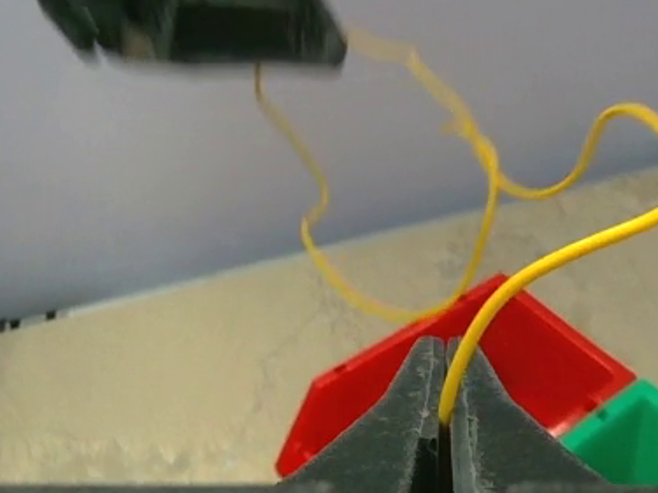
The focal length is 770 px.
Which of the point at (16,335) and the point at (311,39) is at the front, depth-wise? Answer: the point at (311,39)
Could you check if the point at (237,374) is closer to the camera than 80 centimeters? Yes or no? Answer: yes
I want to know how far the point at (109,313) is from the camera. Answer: about 65.7 centimeters
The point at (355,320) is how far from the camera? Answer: about 59.0 centimeters
